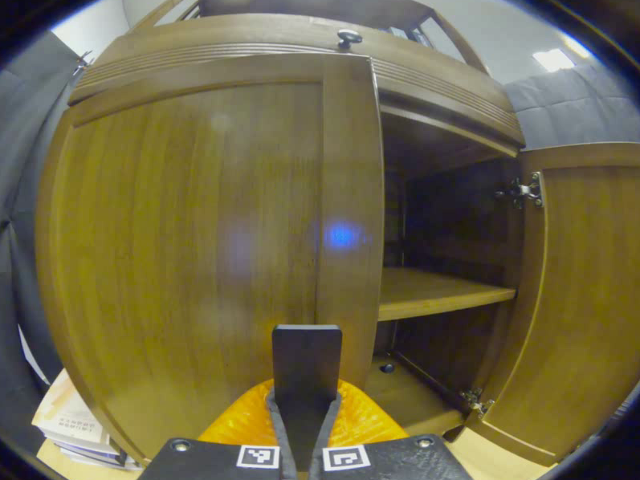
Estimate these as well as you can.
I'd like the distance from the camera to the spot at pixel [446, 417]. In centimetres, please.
~33.3 cm

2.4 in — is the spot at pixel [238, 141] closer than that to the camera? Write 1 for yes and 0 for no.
0

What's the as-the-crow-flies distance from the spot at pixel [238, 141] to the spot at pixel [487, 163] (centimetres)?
~40.7 cm

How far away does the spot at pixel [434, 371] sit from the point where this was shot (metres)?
~0.461 m

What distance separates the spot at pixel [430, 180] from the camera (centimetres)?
~52.9 cm

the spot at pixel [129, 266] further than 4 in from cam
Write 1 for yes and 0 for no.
1

